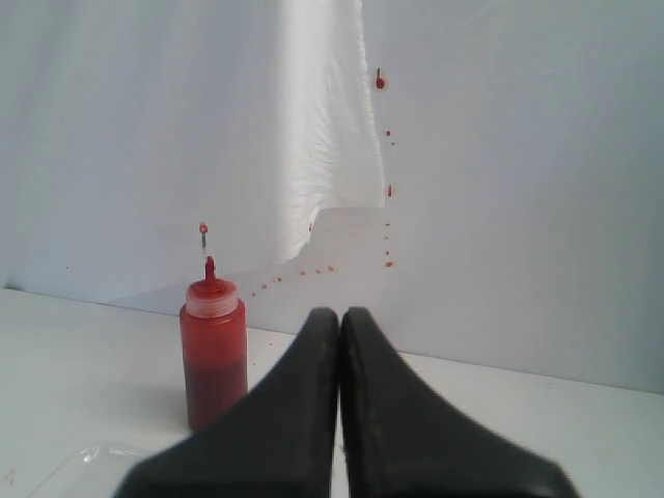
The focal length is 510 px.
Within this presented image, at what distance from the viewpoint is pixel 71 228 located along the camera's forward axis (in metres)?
0.81

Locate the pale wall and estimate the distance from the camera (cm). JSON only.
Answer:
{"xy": [519, 208], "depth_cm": 62.4}

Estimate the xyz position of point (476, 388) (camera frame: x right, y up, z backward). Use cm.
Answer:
(19.2, -21.0, -67.7)

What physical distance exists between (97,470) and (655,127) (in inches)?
27.16

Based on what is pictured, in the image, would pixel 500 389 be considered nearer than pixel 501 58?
No

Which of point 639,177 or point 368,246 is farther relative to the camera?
point 368,246

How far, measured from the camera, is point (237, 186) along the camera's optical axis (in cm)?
68.3

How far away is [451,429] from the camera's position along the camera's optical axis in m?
0.07

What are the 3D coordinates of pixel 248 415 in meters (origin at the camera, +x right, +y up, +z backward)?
(-0.011, -0.026, -0.071)

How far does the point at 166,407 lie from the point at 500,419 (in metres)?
0.41

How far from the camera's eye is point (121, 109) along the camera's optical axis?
0.70m

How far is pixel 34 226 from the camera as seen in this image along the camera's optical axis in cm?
83.0

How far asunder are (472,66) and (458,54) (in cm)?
2.1

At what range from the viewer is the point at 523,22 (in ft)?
1.79

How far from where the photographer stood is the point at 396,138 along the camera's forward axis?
62.4 centimetres

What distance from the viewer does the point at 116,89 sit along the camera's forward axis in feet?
2.25

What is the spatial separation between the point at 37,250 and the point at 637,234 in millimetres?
875

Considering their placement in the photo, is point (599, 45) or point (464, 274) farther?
point (464, 274)
